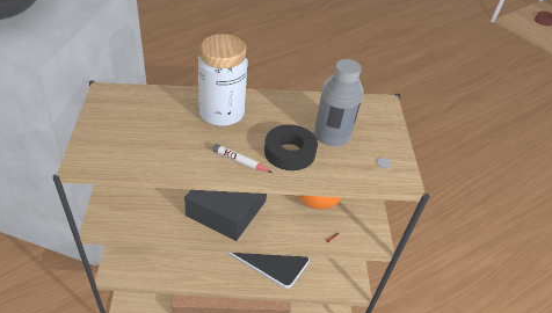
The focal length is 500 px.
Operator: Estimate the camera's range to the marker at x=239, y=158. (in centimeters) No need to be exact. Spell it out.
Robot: Sixty-four centimetres
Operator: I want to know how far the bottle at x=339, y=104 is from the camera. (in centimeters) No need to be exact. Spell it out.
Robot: Sixty-four centimetres
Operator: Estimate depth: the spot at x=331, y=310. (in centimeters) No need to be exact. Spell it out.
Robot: Ninety-five centimetres
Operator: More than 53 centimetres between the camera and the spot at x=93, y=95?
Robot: Yes
